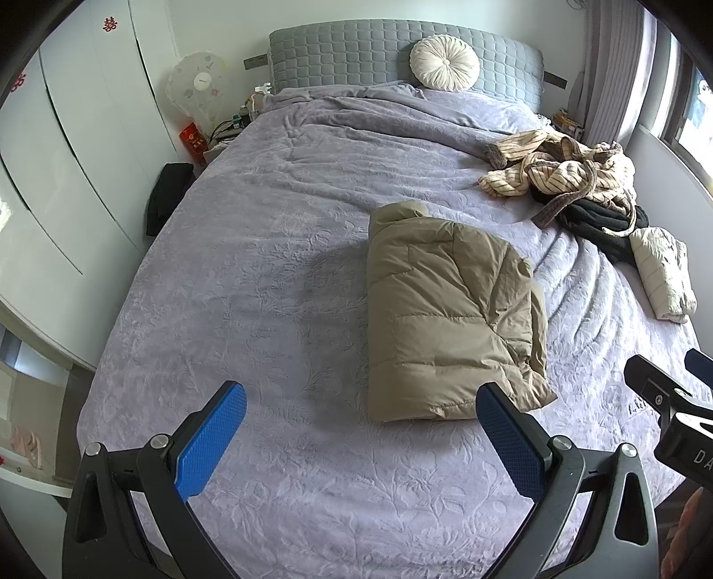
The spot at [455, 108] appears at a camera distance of 39.3 inches.
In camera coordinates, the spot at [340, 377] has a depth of 16.5 inches.
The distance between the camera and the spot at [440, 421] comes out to 14.5 inches.
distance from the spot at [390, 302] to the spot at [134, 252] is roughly 66.2 inches
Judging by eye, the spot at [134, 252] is 48.8 inches from the camera.
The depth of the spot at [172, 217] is 27.2 inches.
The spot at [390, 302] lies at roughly 14.8 inches from the camera.
